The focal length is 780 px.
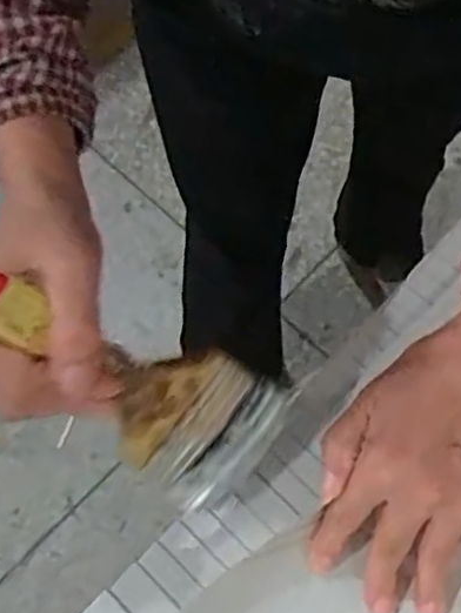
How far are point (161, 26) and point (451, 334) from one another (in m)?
0.338

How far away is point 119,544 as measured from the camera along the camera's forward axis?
1168 mm

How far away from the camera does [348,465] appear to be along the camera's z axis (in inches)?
15.23

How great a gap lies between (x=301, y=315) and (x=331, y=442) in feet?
2.927

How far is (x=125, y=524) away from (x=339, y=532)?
0.822 metres

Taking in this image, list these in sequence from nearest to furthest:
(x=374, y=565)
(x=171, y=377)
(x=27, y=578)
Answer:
1. (x=171, y=377)
2. (x=374, y=565)
3. (x=27, y=578)

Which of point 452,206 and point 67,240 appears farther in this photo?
point 452,206

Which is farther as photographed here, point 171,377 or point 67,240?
point 171,377

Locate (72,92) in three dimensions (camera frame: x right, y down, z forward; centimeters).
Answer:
(-8.0, -10.8, 38.7)

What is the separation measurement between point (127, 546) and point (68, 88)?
904mm

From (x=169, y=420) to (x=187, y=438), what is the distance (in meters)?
0.016

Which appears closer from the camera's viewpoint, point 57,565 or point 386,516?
point 386,516

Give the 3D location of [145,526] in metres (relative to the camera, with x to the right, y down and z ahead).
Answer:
(-0.124, 0.319, 1.170)

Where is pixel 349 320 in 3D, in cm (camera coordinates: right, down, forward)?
(19.6, 2.1, 128.2)

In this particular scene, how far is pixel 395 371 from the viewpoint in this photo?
39.1 cm

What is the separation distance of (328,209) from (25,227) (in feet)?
3.370

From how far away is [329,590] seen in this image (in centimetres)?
43.0

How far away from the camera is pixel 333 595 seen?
1.408 ft

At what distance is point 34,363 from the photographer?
324mm

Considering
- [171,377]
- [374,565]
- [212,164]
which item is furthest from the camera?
[212,164]

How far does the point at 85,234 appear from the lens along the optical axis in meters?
0.347

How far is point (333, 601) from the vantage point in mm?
429

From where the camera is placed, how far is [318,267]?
1301 mm
